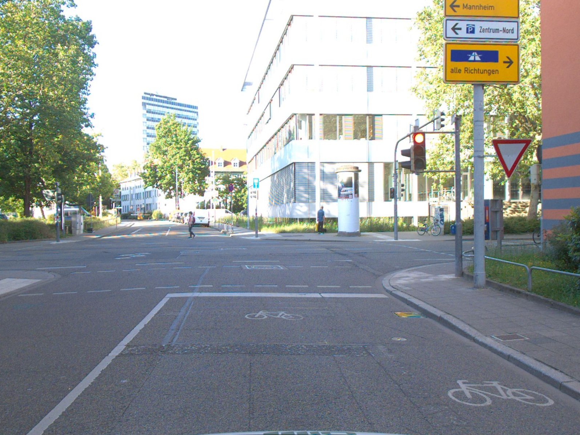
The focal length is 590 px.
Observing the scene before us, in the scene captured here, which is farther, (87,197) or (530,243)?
(87,197)

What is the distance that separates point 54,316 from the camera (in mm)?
9432

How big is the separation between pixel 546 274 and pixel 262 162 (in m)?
62.2

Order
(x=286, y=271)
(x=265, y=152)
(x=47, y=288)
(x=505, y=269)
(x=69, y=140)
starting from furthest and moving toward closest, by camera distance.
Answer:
(x=265, y=152), (x=69, y=140), (x=286, y=271), (x=47, y=288), (x=505, y=269)

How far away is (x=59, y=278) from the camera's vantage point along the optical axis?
1526 cm

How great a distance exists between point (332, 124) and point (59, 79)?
85.7 ft

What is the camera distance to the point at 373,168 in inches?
1893

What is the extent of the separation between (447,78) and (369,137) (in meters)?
39.5

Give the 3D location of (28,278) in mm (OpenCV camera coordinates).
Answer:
(-6815, 1518, 15116)

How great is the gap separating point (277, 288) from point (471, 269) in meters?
4.57

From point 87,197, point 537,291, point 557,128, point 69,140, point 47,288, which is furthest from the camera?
point 87,197

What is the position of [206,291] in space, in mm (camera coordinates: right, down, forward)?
(-1652, 1394, 11542)

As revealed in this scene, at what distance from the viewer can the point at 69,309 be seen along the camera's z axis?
395 inches

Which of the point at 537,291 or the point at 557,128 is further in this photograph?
the point at 557,128

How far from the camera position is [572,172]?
16.2 metres

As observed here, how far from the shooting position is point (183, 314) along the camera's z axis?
8900 mm

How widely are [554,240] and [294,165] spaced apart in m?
36.3

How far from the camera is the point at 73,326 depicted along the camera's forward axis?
27.6 ft

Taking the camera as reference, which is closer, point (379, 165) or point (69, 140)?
point (69, 140)

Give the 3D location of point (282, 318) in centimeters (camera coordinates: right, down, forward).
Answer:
(-11, 145, 880)

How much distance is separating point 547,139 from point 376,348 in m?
12.7

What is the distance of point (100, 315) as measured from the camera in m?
9.27

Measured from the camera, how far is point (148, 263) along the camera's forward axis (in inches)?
720
